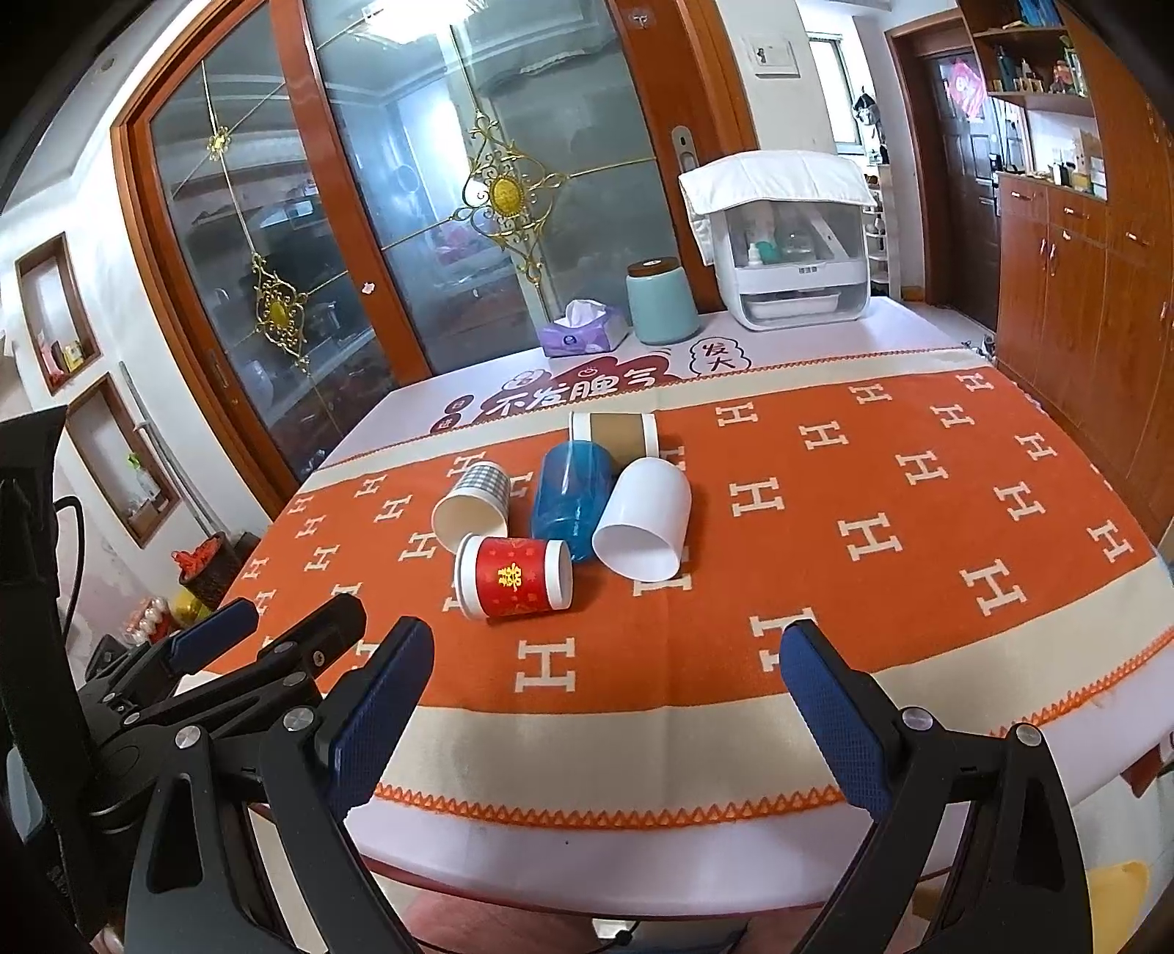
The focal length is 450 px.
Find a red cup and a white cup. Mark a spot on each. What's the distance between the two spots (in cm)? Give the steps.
Red cup: at (503, 574), depth ≈ 32.3 cm
White cup: at (637, 541), depth ≈ 33.2 cm
Offset across the image ≈ 10.2 cm
Depth offset = 33.2 - 32.3 = 0.9 cm
Distance = sqrt(offset across the image^2 + depth offset^2) = sqrt(10.2^2 + 0.9^2) = 10.2 cm
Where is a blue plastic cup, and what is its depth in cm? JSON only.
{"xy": [577, 481], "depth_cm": 38.6}
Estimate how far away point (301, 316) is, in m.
0.91
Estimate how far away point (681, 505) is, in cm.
35.9
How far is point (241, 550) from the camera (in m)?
1.28
